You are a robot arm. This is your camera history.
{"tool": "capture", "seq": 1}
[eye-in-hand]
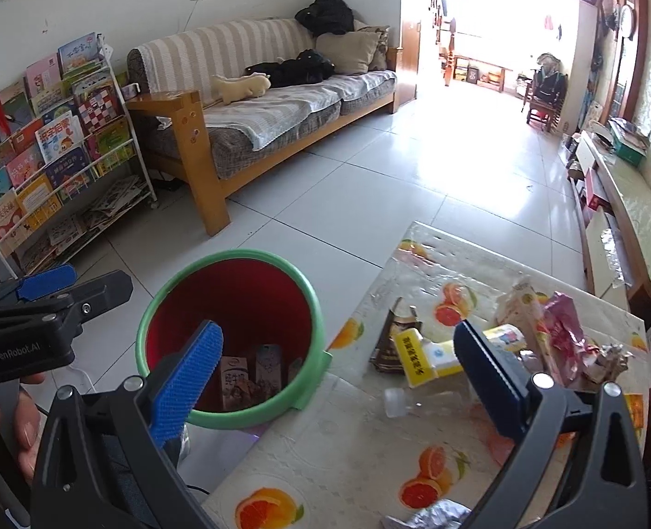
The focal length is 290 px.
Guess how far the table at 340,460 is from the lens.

about 23.9 centimetres

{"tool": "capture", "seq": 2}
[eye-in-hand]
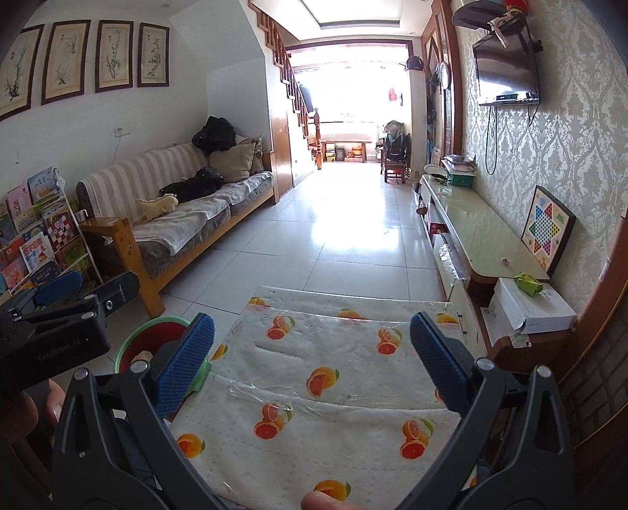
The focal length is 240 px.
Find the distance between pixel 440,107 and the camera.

about 214.4 centimetres

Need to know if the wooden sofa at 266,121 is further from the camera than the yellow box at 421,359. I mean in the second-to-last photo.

yes

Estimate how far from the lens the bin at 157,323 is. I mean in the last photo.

about 49.4 centimetres

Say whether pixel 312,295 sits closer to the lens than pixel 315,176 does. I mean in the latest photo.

yes

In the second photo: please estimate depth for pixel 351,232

about 192.4 centimetres

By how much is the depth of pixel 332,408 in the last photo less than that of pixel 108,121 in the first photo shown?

55.1 centimetres

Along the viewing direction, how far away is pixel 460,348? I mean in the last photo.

about 8.1 centimetres

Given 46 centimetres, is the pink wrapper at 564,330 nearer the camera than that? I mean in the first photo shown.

yes

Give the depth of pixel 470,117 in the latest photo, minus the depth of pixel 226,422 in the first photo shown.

123.3 centimetres

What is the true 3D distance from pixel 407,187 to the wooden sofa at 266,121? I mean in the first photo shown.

about 74.0 centimetres

